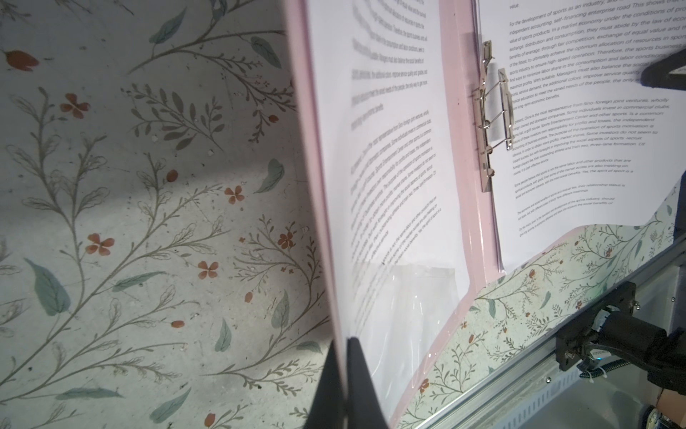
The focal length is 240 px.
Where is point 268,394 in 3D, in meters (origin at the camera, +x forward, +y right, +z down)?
(0.210, -0.065, 0.147)

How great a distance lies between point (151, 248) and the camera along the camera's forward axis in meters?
0.160

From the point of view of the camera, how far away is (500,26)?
20.1cm

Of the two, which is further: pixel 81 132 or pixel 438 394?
pixel 438 394

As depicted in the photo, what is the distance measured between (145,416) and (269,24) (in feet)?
0.907

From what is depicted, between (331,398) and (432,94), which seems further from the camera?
(432,94)

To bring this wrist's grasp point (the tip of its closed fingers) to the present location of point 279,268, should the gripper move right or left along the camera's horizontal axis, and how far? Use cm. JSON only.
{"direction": "left", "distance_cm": 5.1}

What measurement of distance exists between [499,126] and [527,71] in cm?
5.1

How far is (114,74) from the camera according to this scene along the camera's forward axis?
13.9 centimetres

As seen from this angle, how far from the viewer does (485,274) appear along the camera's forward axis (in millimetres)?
276

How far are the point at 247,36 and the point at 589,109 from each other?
31.8cm

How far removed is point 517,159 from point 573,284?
0.259m

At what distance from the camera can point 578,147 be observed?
9.96 inches

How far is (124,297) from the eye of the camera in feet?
0.523

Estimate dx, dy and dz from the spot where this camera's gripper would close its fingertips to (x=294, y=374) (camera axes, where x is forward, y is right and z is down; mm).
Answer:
(121, -43, 83)

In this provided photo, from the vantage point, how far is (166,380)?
178 millimetres

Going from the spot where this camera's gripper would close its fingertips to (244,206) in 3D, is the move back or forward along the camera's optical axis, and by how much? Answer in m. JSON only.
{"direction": "forward", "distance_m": 0.082}

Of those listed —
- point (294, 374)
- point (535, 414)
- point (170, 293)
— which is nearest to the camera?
point (170, 293)

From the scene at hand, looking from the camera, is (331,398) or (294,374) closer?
(331,398)

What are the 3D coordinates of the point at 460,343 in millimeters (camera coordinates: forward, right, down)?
(291, 141, 146)

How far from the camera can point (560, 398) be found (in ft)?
1.332

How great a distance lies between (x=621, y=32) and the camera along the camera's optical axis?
0.218 metres

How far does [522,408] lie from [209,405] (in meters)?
0.439

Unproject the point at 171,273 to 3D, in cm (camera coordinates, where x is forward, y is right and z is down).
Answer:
(16.7, -11.9, 3.8)

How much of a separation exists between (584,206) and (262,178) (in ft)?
1.195

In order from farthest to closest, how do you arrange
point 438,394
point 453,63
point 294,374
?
point 438,394 → point 294,374 → point 453,63

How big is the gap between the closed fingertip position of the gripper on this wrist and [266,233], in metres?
0.114
